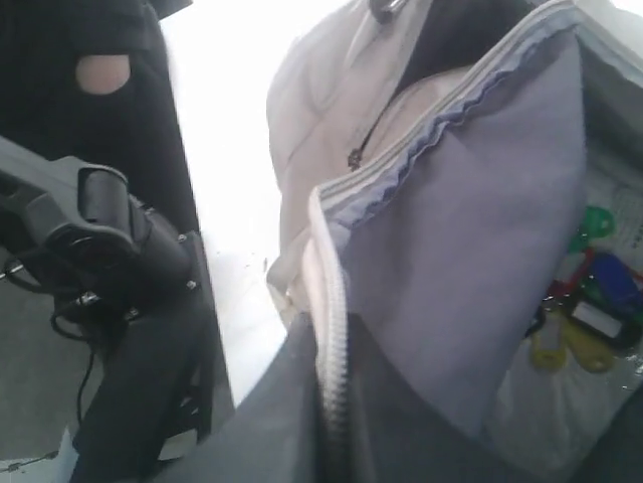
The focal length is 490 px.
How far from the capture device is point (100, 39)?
0.768m

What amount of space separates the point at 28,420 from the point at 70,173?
1.344 meters

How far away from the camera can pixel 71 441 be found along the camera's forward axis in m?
0.558

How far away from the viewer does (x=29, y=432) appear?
145.9 cm

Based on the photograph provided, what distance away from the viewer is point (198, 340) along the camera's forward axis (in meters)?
0.548

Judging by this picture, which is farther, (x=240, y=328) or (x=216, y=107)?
(x=216, y=107)

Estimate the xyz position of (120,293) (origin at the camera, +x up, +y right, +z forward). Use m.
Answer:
(-0.078, -0.216, 0.537)

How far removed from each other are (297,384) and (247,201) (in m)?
0.570

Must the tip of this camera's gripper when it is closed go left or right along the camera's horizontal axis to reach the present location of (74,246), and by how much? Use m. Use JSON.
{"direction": "left", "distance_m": 0.222}

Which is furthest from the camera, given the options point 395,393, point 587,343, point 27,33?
point 27,33

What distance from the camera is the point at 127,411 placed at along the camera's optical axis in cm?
54.0

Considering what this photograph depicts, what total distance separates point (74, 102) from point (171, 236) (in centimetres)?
38.9

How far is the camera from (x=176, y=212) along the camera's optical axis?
742 mm

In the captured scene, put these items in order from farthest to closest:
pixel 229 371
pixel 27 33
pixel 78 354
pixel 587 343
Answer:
pixel 78 354
pixel 27 33
pixel 229 371
pixel 587 343

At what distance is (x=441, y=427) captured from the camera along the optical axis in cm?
7.1

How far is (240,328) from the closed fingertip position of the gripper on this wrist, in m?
0.432

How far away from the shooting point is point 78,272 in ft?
1.588

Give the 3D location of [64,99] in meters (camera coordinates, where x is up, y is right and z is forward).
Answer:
(0.193, -0.406, 0.794)

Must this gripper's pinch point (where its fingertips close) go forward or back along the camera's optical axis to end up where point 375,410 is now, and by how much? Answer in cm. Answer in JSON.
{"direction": "back", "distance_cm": 4.4}

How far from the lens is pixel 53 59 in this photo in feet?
2.489

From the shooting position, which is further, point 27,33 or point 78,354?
point 78,354

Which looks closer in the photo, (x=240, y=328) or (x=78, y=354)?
(x=240, y=328)

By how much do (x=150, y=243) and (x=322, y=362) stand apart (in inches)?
17.97

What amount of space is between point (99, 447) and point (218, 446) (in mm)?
563

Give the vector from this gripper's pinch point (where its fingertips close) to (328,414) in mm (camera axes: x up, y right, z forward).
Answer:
(-1, 0, -30)

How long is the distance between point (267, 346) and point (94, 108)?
54.0 centimetres

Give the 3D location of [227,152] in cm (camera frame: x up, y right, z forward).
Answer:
(9.9, -13.5, 72.0)
